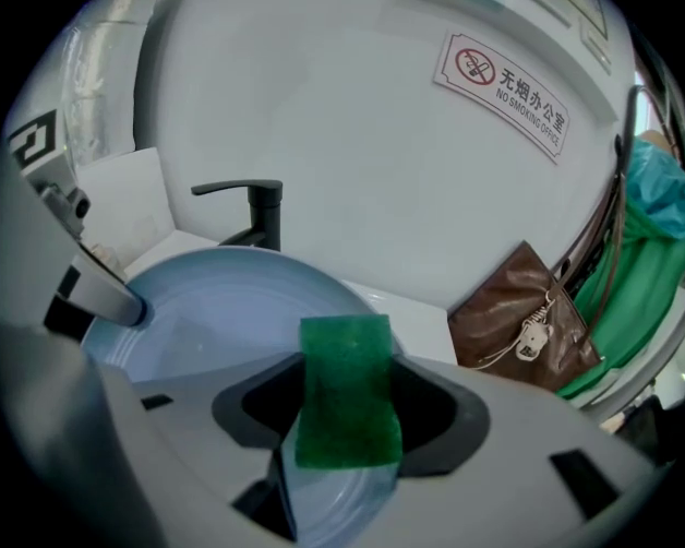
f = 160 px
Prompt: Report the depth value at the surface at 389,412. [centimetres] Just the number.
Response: 8.2

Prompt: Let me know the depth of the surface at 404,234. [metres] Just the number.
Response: 0.274

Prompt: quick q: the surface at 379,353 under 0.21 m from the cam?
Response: yes

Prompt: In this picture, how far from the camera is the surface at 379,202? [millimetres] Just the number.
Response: 254

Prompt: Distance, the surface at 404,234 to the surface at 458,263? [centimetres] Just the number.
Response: 12.4

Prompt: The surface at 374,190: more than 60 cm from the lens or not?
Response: no

